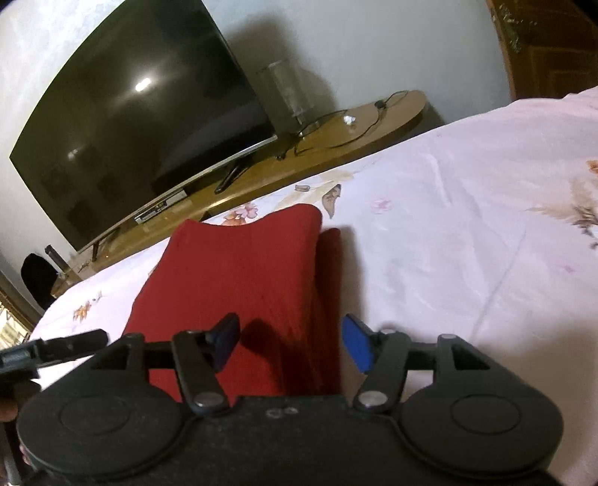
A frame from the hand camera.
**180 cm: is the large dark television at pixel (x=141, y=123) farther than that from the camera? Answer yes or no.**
no

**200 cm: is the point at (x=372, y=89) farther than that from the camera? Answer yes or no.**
no

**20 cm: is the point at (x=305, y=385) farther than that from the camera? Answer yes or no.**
no

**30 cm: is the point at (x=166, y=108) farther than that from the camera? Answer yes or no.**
yes

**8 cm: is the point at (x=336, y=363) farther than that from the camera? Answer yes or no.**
yes

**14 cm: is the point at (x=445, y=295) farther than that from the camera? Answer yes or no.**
yes

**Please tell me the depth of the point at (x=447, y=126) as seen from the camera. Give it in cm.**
34.8

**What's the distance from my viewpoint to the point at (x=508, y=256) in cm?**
16.2

